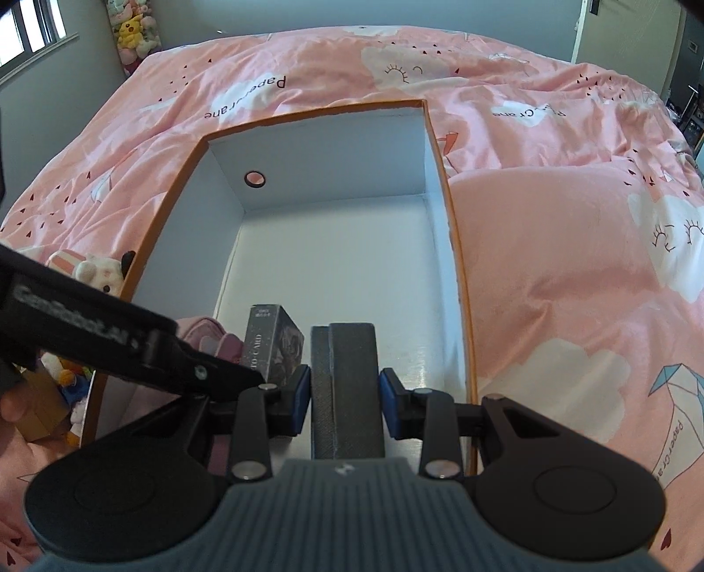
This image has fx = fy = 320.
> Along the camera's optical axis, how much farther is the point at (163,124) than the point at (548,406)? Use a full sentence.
How much farther the point at (163,124) is than the point at (548,406) from the camera: 329 millimeters.
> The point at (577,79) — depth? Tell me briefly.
The scene depth at the point at (577,79) is 594 millimeters.
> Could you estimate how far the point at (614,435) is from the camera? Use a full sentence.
Looking through the camera, the point at (614,435) is about 121 millimeters away.
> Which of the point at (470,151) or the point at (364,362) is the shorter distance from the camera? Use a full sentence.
Weighing the point at (470,151) against the point at (364,362) for camera distance, the nearer is the point at (364,362).
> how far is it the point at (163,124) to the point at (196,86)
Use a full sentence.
The vector from the point at (163,124) to the point at (196,86) has a length of 106 millimeters.
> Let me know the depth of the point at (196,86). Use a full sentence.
In camera coordinates, the point at (196,86) has a depth of 515 millimeters.
